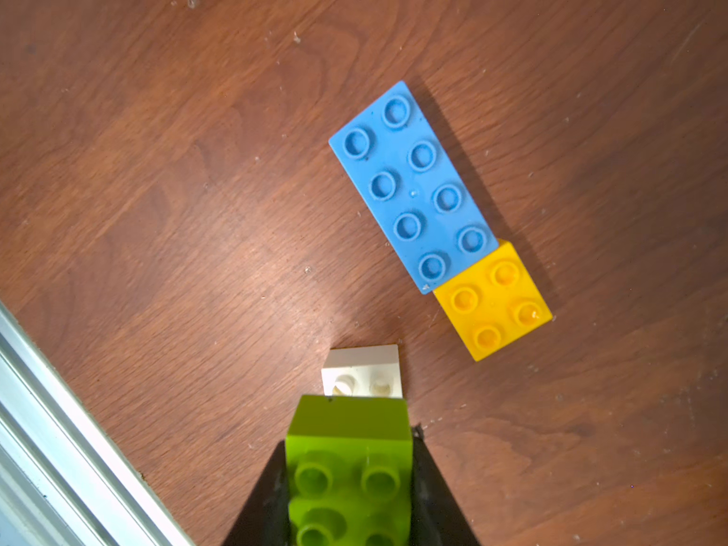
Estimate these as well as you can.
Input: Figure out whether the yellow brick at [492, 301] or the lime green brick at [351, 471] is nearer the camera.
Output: The lime green brick
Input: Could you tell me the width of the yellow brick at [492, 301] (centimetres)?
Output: 3.1 cm
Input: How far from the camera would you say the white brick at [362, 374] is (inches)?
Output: 5.0 in
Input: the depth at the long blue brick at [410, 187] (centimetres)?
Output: 10.9 cm
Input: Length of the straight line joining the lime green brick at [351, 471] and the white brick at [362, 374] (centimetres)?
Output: 4.9 cm
